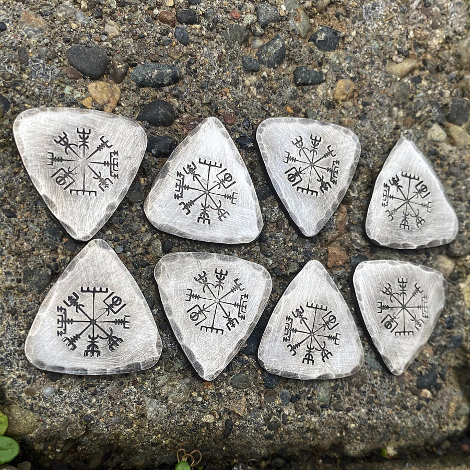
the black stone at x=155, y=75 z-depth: 14.8 cm.
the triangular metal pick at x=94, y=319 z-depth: 14.1 cm.
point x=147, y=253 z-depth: 14.8 cm.
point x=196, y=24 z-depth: 15.2 cm.
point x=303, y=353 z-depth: 15.4 cm.
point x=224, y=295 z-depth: 14.8 cm.
